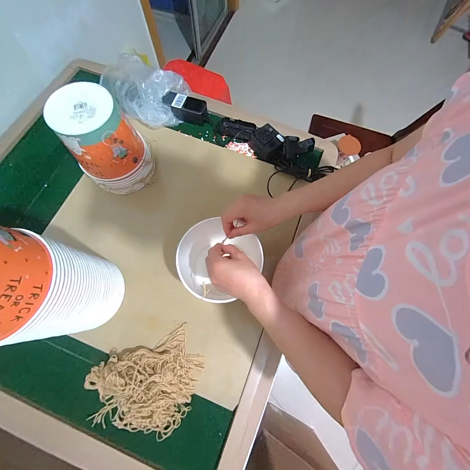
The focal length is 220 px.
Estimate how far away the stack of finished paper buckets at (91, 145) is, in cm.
53.0
